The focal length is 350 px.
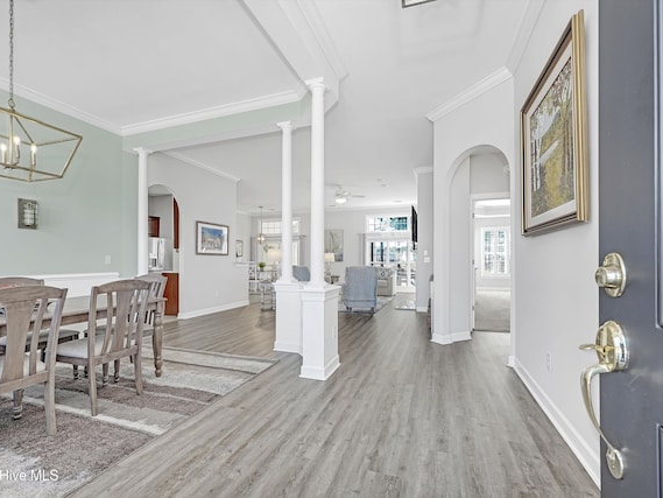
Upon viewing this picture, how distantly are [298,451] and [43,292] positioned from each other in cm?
168

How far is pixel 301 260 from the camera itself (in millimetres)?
12746

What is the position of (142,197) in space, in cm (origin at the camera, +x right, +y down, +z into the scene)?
(-277, -75, 504)

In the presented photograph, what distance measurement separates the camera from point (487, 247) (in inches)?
451

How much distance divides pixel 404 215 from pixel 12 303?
432 inches

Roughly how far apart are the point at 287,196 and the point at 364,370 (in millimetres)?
2116

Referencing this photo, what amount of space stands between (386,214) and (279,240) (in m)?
4.15

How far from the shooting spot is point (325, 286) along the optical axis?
322 centimetres

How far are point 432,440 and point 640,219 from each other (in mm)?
1889

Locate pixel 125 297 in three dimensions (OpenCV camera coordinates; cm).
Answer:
(-148, 35, 247)

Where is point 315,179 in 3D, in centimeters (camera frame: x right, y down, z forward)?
(-16, -67, 333)

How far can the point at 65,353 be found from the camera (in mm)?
2384

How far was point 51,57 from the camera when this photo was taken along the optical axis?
3227 mm

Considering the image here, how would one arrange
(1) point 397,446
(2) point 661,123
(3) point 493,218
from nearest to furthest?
(2) point 661,123 → (1) point 397,446 → (3) point 493,218

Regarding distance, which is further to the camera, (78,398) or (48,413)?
(78,398)

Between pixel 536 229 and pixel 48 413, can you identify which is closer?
pixel 48 413

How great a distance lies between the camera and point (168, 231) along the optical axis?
7328 mm

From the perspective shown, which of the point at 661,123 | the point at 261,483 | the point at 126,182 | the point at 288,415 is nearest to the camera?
the point at 661,123

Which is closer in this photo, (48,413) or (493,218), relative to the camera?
(48,413)

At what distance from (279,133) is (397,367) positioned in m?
3.45

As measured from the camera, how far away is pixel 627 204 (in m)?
0.61

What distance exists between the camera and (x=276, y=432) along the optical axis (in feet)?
7.00

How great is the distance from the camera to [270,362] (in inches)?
140
